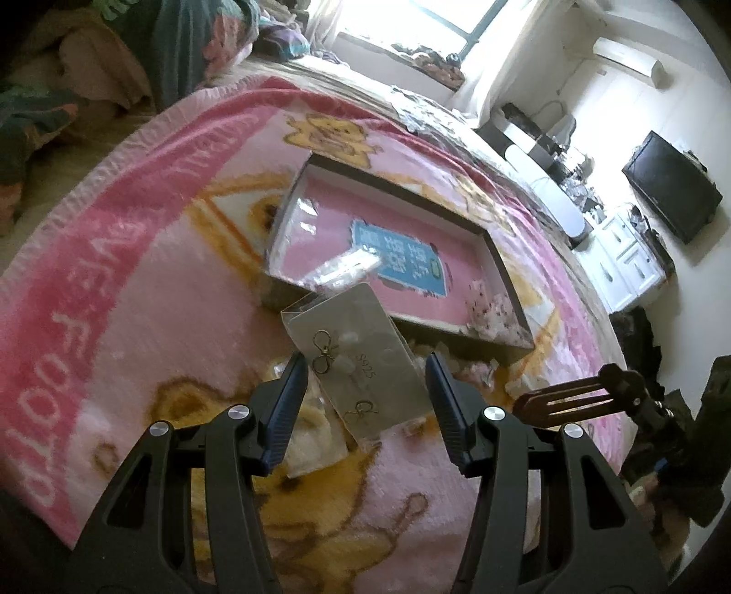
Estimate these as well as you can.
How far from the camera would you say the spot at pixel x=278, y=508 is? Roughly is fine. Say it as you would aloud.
one hundred twenty-five millimetres
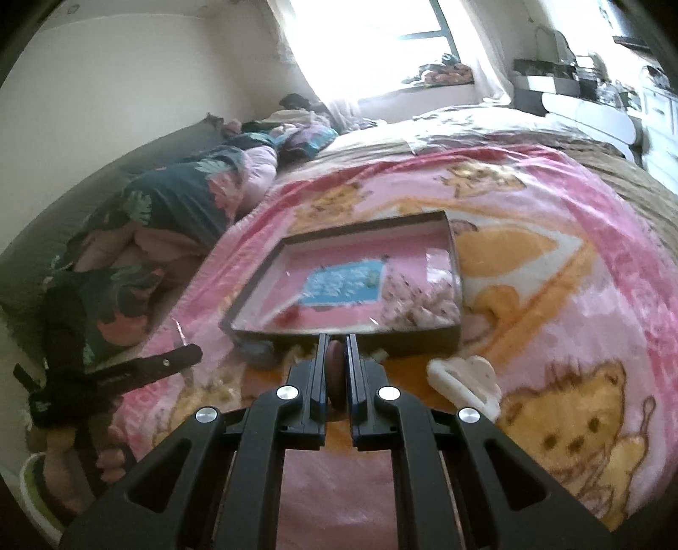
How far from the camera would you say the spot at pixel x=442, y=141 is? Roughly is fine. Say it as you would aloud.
seven hundred fifteen millimetres
